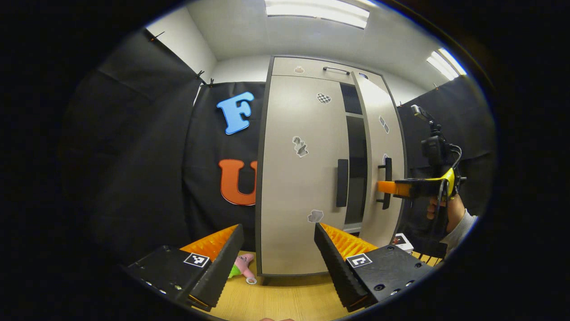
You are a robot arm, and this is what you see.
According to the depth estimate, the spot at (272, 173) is 14.3 in from the camera.
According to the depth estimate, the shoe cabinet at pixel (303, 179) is 14.4 in from the camera.
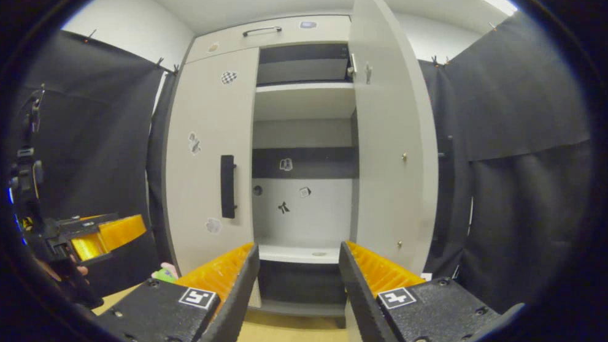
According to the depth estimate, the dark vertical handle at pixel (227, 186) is 12.2 in from the camera.
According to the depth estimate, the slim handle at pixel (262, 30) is 14.3 in from the camera.
